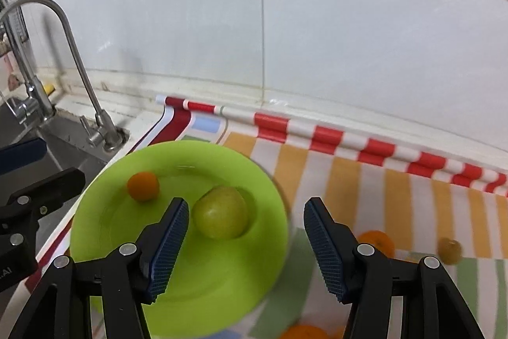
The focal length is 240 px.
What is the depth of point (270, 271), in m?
0.175
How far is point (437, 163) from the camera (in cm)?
22.8
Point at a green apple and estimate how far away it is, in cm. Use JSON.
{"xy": [220, 217], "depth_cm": 19.0}
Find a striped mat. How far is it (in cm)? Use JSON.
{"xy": [420, 205], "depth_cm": 22.2}
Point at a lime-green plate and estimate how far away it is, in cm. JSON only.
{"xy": [204, 291], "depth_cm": 17.0}
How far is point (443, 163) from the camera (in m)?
0.224
